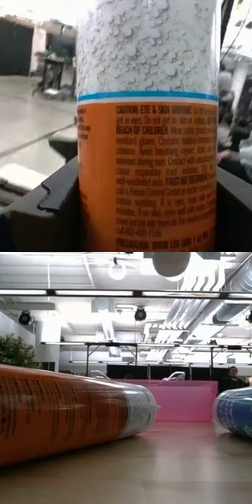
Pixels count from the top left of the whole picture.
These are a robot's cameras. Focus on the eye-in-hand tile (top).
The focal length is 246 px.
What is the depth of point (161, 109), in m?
0.064
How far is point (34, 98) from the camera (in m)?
5.250
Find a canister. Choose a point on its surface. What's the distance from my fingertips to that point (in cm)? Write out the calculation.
Where the fingertips would meet: at (149, 169), depth ~ 11.0 cm
Canister: at (148, 102), depth ~ 6.4 cm
Forward = object depth - fingertip depth = 6.4 - 11.0 = -4.6 cm
Right of the fingertips ~ -0.5 cm
Down from the fingertips ~ -2.5 cm
Distance = sqrt(forward**2 + right**2 + down**2) = sqrt((-4.6)**2 + (-0.5)**2 + (-2.5)**2) = 5.3 cm
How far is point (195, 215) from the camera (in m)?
0.067
